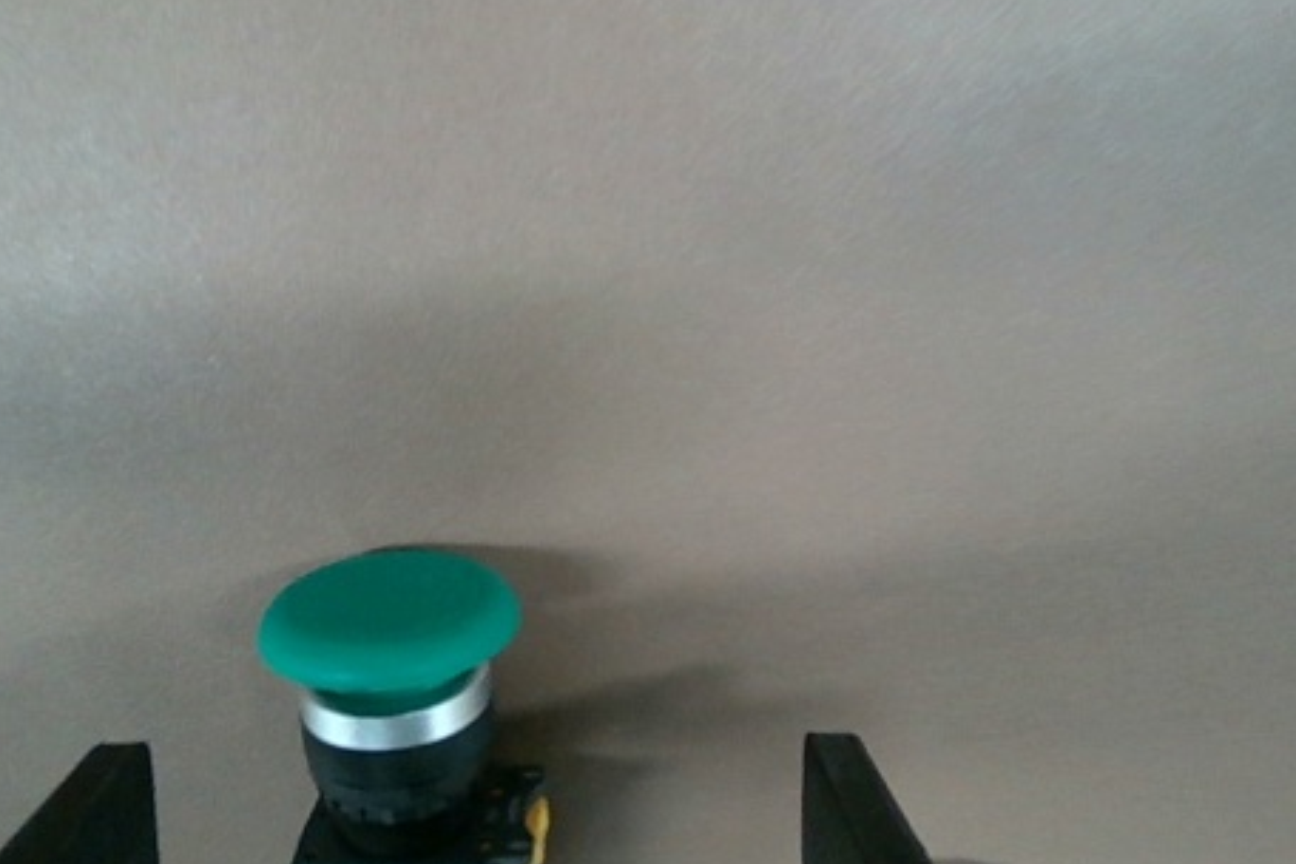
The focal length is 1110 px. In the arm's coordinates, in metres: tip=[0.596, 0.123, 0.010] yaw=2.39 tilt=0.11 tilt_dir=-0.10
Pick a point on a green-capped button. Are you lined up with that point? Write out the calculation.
Green-capped button: at (393, 748)
Spot straight below the gripper: (489, 751)
Offset right in the image ≈ -0.013 m
Offset up in the image ≈ 0.005 m
Image right, in the arm's axes = (cos(yaw), sin(yaw)) = (cos(2.39), sin(2.39)) = (-0.731, 0.683)
Image up, in the arm's axes = (-sin(yaw), cos(yaw)) = (-0.683, -0.731)
Move = offset right × image right + offset up × image up = -0.013 × (-0.731, 0.683) + 0.005 × (-0.683, -0.731) = (0.006, -0.013) m
Goal = tip + move = (0.596, 0.123) + (0.006, -0.013) = (0.602, 0.110) m
Length of the move = √(0.006² + (-0.013)²) = 0.014 m
Lined up (within 0.02 m)? 0.014 < 0.02, so yes
